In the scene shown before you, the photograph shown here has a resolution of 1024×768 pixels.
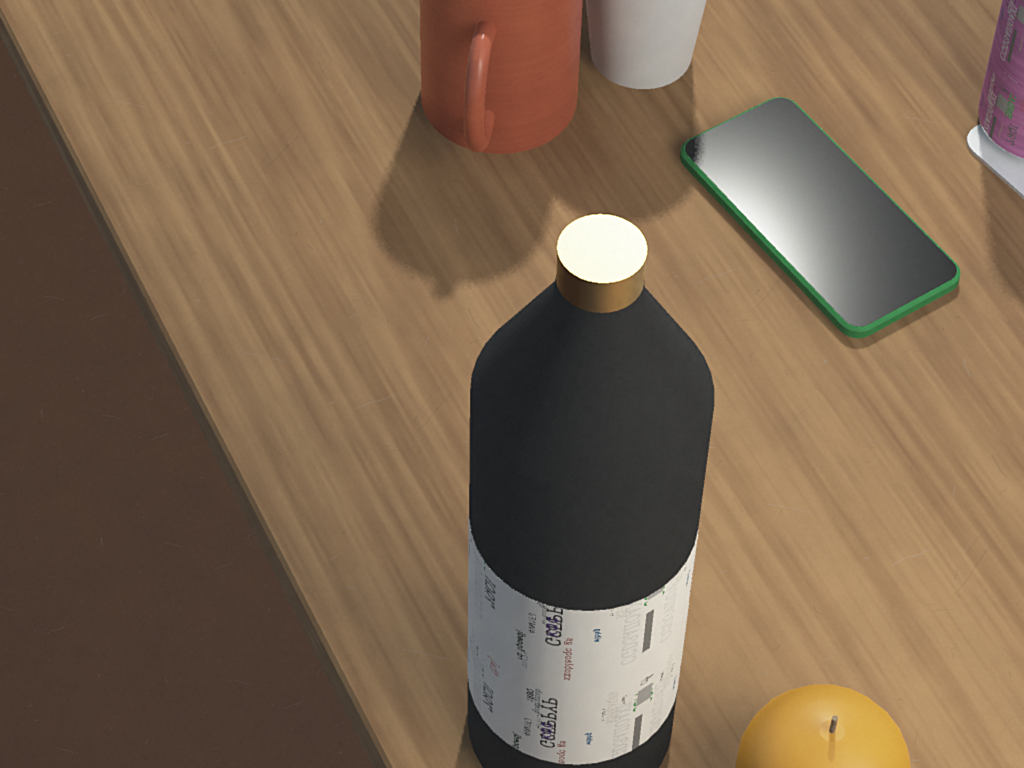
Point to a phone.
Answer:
[820, 217]

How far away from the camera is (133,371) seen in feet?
7.943

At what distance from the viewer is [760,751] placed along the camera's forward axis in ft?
3.455

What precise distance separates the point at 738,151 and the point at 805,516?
0.218 meters

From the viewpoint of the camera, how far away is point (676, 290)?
4.170 ft

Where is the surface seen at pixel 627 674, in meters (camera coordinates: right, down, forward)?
(0.045, 0.113, 1.017)

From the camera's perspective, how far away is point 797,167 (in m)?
1.311

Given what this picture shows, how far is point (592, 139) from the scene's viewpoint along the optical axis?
133.1 centimetres

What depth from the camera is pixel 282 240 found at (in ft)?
4.219

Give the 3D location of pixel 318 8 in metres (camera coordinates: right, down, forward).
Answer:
(-0.103, -0.199, 1.385)

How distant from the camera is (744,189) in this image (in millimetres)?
1301

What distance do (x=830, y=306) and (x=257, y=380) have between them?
0.276m

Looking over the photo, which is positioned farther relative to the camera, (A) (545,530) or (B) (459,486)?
(B) (459,486)

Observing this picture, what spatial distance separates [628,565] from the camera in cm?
95.4

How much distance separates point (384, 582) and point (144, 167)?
0.279 metres

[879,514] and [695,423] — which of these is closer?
[695,423]

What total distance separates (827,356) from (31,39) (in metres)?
0.451
